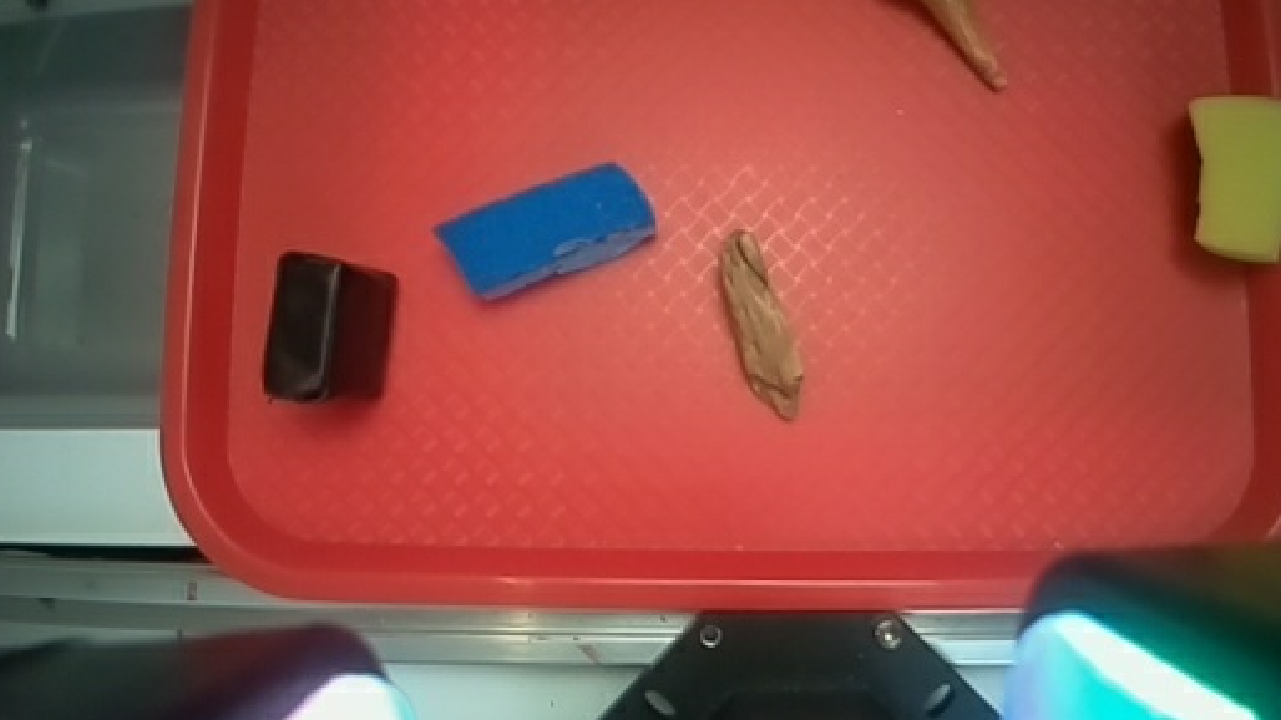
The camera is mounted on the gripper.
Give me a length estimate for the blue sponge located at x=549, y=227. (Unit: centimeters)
7.0 centimeters or so.
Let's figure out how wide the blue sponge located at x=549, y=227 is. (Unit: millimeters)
32 millimeters
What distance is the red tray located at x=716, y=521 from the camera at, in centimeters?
It's 29.8 centimeters away.
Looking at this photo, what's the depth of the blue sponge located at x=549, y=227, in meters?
Close to 0.282 meters.
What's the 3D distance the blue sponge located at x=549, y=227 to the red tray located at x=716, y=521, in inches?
About 4.7 inches apart.
